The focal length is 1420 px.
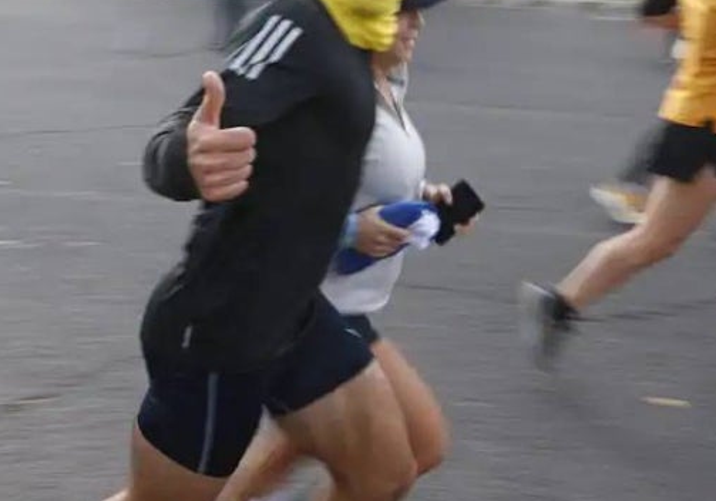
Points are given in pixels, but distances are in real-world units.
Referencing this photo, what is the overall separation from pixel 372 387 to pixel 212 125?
733mm

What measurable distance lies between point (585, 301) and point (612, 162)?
4.33 metres

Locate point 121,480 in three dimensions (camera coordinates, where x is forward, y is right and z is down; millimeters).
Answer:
(4080, -675, 654)

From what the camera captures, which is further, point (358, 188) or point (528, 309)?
point (528, 309)

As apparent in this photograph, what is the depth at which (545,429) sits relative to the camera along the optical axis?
4577 millimetres

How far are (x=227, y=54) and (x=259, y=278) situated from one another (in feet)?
1.40

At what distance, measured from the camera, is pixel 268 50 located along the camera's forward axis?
8.01ft

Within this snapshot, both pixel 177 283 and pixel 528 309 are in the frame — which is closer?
pixel 177 283

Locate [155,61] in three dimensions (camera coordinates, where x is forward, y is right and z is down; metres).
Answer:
(15.32, -2.20, -2.05)

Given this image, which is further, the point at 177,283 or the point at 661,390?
the point at 661,390

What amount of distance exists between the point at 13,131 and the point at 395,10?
7.84m

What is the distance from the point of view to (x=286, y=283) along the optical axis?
2.60 meters

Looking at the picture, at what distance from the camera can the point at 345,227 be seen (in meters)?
2.82

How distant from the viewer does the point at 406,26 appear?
3062mm

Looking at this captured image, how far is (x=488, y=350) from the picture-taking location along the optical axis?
210 inches

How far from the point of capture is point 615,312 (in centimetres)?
590

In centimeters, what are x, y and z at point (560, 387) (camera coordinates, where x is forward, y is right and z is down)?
(496, 68, 46)

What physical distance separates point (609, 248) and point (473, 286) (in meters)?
1.24

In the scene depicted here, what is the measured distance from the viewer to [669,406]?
4.82m

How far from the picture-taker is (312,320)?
9.14 ft

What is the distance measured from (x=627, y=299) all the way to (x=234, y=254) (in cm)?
382
